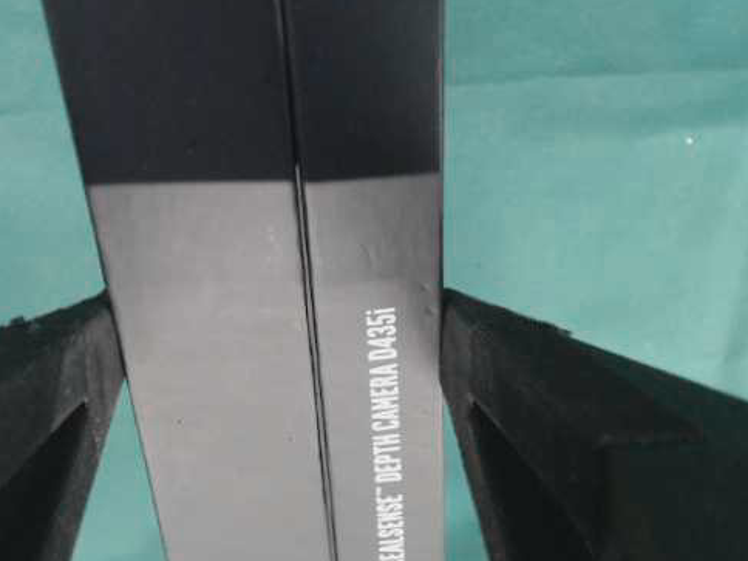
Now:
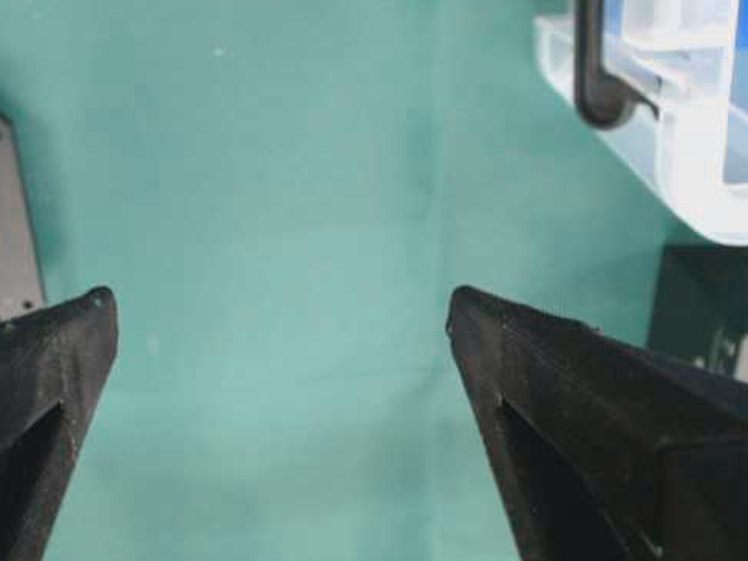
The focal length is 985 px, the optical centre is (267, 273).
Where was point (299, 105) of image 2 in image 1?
out of view
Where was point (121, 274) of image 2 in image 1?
out of view
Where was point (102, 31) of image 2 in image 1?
out of view
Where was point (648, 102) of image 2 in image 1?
out of view
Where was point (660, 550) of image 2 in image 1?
on the gripper
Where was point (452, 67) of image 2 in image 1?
out of view
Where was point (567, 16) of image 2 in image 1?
out of view
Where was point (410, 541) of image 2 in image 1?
out of view
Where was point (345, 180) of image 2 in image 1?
out of view
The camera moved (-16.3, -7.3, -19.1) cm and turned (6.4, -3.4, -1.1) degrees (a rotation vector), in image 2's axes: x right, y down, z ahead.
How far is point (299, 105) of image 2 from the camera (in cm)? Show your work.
Same point in image 1: out of view, so can't triangulate
Depth by eye ≈ 42.5 cm
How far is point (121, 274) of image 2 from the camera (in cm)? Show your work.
Same point in image 1: out of view, so can't triangulate
Depth by eye ≈ 45.8 cm
